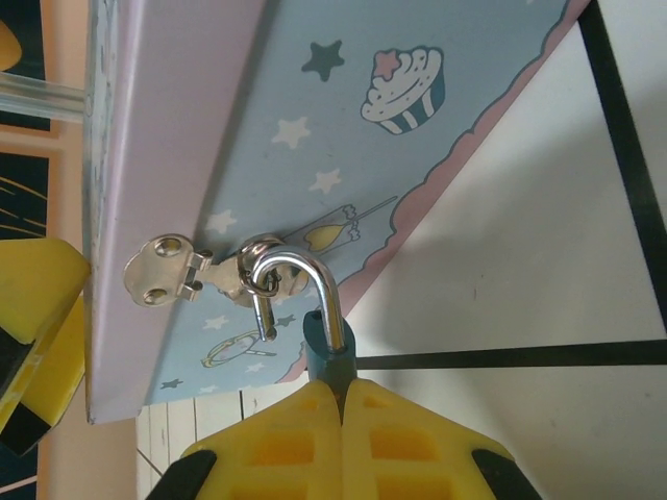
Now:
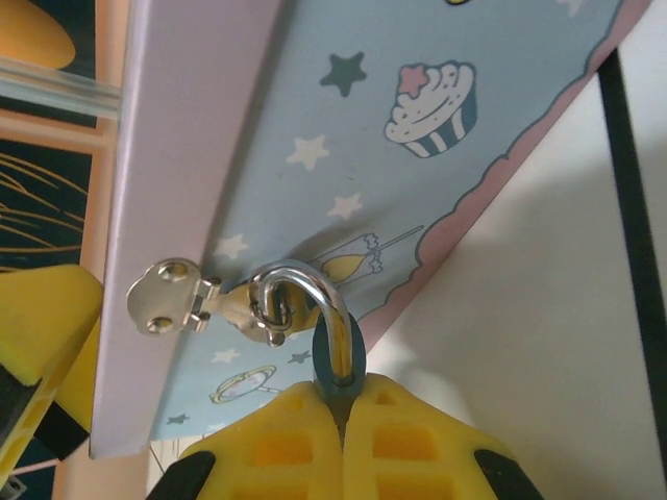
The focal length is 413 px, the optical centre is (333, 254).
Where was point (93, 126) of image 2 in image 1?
[47, 129]
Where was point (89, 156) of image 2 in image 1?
[45, 160]
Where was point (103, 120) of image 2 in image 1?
[58, 122]
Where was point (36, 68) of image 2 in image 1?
out of view
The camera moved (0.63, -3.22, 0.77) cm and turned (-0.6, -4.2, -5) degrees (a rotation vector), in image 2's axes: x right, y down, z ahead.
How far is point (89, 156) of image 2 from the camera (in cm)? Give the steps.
Match in image 1: (45, 160)
Lens distortion: small
Without the rotation = (45, 160) rotated by (0.6, 4.2, 5) degrees = (96, 137)
Parallax in y = 137 - 156 = -19 px
Pixels from centre = 137 - 254 = -117 px
Depth = (focal length · move down - pixels from centre · move ahead) / parallax = (413 · (-3.22) - (-117) · 0.77) / (-19) = (-1329.86 - (-90.09)) / (-19) = -1239.77 / (-19) = 65.3 cm
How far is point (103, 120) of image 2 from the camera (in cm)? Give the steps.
Match in image 1: (58, 122)
Lens distortion: small
Without the rotation = (58, 122) rotated by (0.6, 4.2, 5) degrees = (111, 102)
Parallax in y = 102 - 120 = -18 px
Pixels from centre = 102 - 254 = -152 px
Depth = (focal length · move down - pixels from centre · move ahead) / parallax = (413 · (-3.22) - (-152) · 0.77) / (-18) = (-1329.86 - (-117.04)) / (-18) = -1212.82 / (-18) = 67.4 cm
